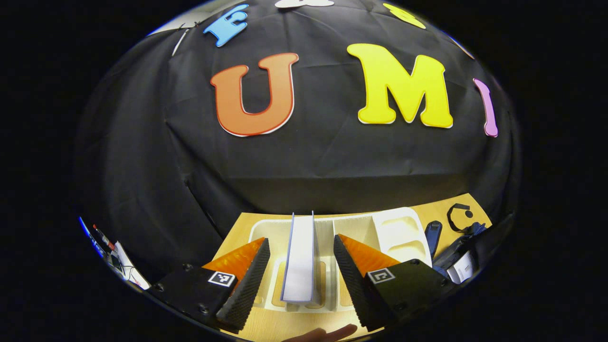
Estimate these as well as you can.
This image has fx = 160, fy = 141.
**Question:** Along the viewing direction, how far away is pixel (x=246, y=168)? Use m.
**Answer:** 0.483 m

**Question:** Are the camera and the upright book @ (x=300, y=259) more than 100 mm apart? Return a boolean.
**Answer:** true

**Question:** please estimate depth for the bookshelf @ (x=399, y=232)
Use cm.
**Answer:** 23.4 cm

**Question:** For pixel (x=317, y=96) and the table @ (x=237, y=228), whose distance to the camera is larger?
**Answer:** the table @ (x=237, y=228)

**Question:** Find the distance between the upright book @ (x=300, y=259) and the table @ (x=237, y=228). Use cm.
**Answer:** 45.3 cm

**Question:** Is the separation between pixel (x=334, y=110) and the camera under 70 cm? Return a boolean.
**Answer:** true

